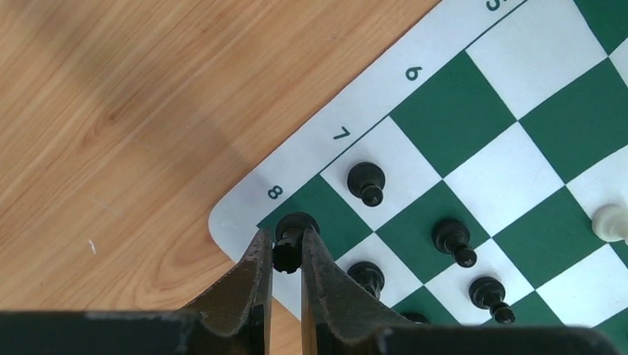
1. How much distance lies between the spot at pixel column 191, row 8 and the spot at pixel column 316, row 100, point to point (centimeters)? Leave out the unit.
5.9
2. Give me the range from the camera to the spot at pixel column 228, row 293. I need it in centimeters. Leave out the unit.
8.6
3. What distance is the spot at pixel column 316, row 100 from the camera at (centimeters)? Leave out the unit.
16.3
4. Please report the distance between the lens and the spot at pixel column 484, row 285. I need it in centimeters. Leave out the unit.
18.4
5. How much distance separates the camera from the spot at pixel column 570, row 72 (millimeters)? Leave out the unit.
160
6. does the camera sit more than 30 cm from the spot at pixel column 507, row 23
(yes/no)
no
